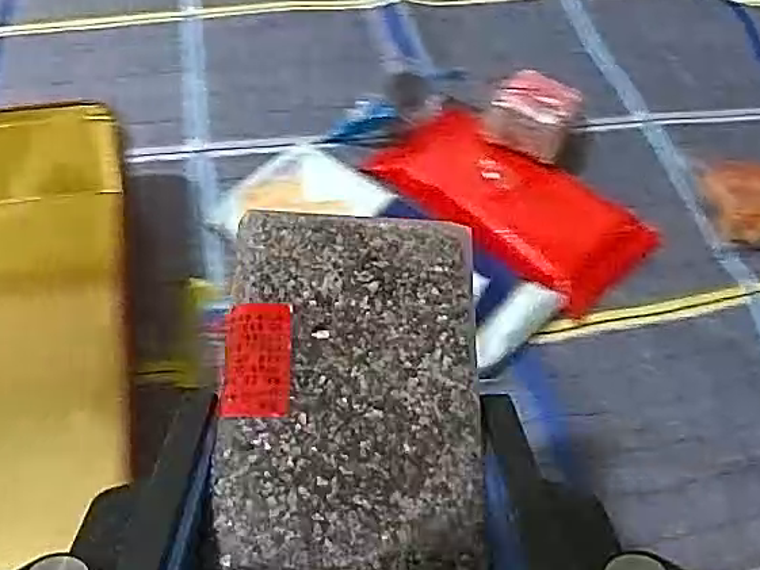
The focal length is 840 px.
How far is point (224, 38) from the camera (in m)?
0.412
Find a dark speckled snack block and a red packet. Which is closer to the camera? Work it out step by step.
Dark speckled snack block: at (343, 504), depth ≈ 9.4 cm
Red packet: at (524, 210), depth ≈ 31.7 cm
Comparison: 9.4 < 31.7
Closer: dark speckled snack block
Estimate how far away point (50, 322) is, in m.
0.284
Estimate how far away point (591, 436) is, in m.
0.262
